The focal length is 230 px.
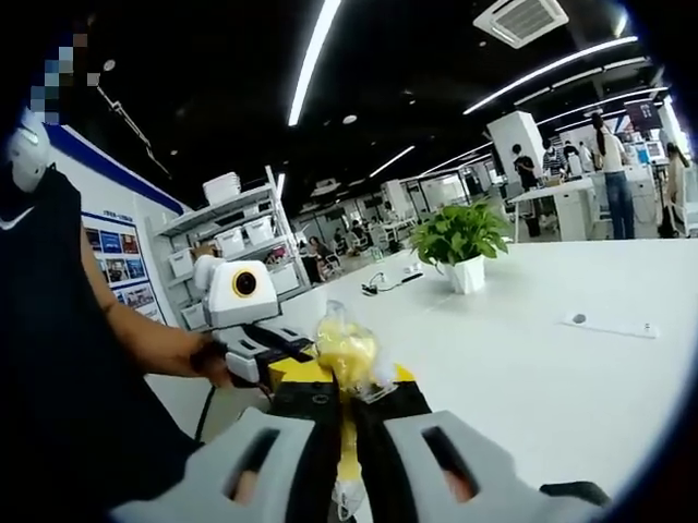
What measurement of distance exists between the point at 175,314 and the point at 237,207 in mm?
1382

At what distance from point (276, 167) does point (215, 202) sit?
2107 millimetres

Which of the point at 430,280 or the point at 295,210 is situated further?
the point at 295,210

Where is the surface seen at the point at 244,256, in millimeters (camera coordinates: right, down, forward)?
(-1047, -16, 2116)

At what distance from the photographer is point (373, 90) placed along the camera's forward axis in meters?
2.46

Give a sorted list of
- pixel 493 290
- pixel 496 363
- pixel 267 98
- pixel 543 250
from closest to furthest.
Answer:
1. pixel 496 363
2. pixel 493 290
3. pixel 543 250
4. pixel 267 98

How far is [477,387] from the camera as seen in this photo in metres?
0.34

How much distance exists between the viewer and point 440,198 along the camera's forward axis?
514.6cm

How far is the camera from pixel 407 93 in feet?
8.63

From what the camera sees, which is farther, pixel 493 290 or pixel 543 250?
pixel 543 250

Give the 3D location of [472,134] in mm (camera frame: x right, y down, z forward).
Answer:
(3058, -3093, 4541)

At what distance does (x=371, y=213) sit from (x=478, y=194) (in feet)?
9.22

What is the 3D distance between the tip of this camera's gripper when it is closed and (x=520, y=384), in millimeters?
390

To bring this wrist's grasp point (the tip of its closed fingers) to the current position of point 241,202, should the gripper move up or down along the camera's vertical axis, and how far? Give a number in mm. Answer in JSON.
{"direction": "up", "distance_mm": 653}

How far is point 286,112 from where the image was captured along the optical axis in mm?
2432

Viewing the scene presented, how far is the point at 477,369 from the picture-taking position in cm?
39.2

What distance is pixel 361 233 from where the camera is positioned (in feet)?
18.66

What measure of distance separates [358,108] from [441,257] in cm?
304.2

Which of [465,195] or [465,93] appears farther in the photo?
[465,195]

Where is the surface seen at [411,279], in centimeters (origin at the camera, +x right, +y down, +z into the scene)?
(32.1, 11.1, 116.9)

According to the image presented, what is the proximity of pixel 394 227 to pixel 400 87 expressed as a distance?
3397mm

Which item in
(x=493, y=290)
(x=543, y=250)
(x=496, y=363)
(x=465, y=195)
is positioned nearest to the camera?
(x=496, y=363)

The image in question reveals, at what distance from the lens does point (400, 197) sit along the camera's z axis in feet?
17.63

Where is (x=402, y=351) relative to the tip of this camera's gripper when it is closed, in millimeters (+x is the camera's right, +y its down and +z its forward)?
(132, 199, 452)

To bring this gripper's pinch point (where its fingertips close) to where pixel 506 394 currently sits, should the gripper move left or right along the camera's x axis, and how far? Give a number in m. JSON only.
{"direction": "right", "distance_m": 0.271}

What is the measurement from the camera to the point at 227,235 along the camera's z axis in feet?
6.65

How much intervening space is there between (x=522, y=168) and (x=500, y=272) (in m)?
4.12
